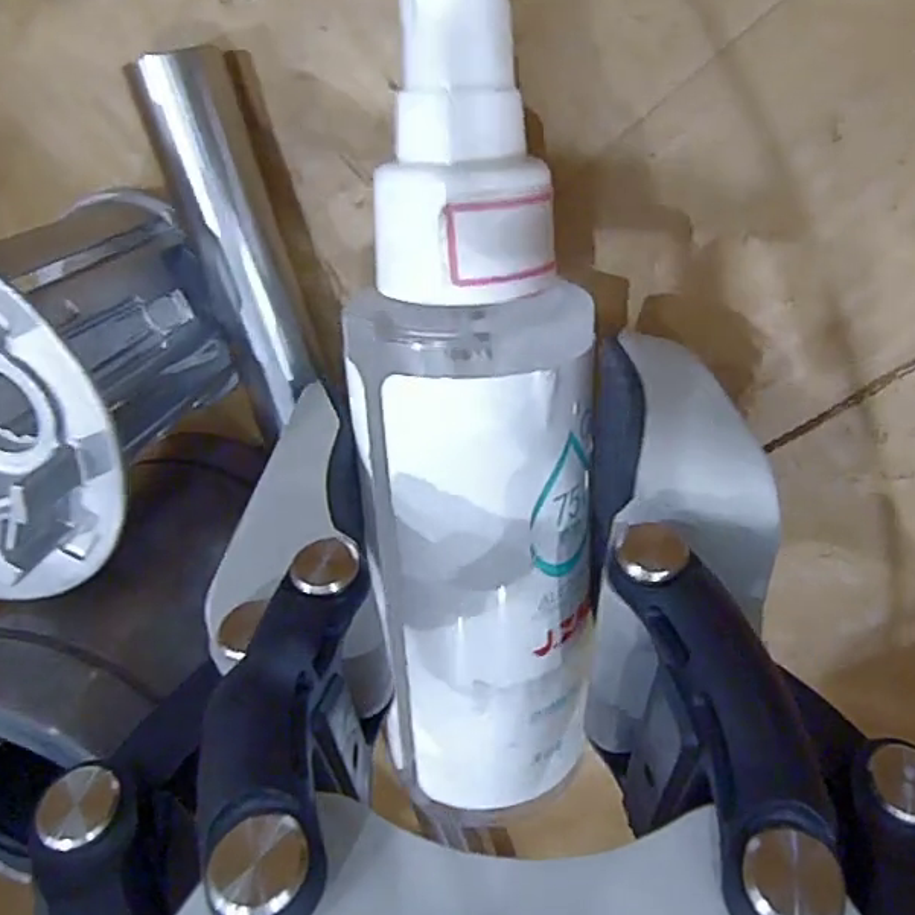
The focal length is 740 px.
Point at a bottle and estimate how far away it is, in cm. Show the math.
Pixel: (466, 349)
Endpoints: (349, 392), (591, 392)
Size in pixels = 591 - 349 = 242 px
Physical size: about 3.4 cm
Depth = focal length * physical size / size in pixels = 740 * 3.4 / 242 = 10.4 cm
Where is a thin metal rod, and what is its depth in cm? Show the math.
Pixel: (183, 93)
Endpoints: (195, 253), (274, 226)
Size in pixels = sqrt((274 - 195)^2 + (253 - 226)^2) = 83 px
Physical size: about 1.4 cm
Depth = focal length * physical size / size in pixels = 740 * 1.4 / 83 = 12.5 cm
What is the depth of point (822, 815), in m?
0.062
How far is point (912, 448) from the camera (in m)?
0.133
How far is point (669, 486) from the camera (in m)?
0.093
